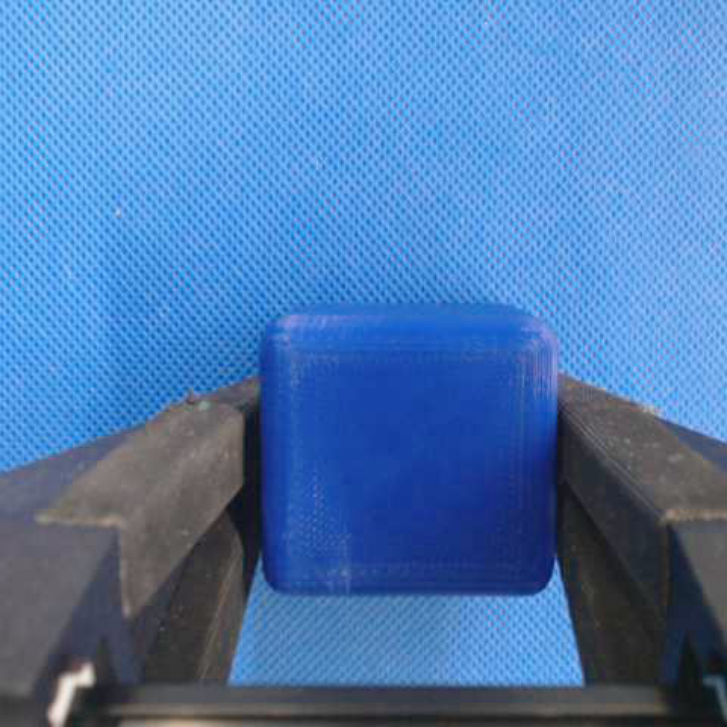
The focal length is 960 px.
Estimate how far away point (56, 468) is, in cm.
11.0
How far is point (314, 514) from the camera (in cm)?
13.3
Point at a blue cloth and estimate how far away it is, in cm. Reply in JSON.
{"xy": [662, 177], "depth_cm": 17.2}
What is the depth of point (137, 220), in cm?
16.9
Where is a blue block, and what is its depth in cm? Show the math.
Pixel: (409, 415)
Edges: (262, 449), (555, 449)
Apparent size = 555 - 262 = 293 px
Actual size ≈ 4.0 cm
Depth = focal length · actual size / apparent size = 960 · 4.0 / 293 = 13.1 cm
